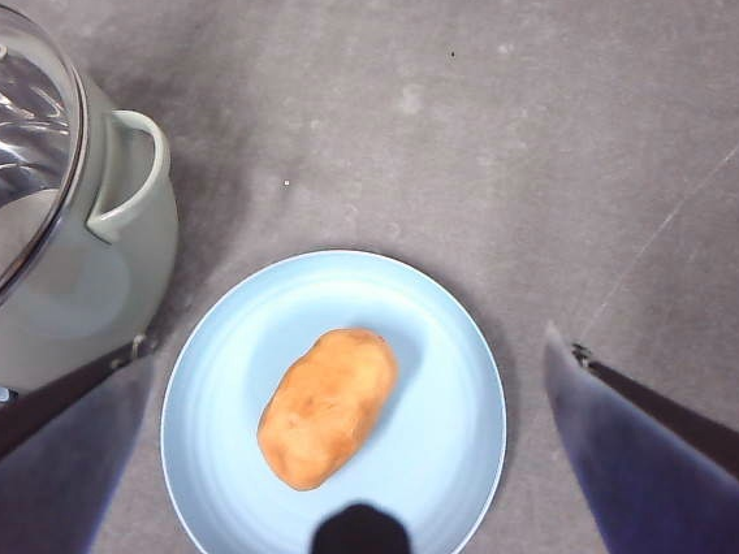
[request] Seen from the camera, does reaching the potato from its left put the hand between the lid and the potato?
[reply] yes
[request] Slicing the image top to bottom at a point between the lid and the potato, would the potato be in the left or right half?
[reply] right
[request] If y counts upward from the bottom of the image, does min(y of the potato, y of the lid) equal the y of the potato?
[reply] yes
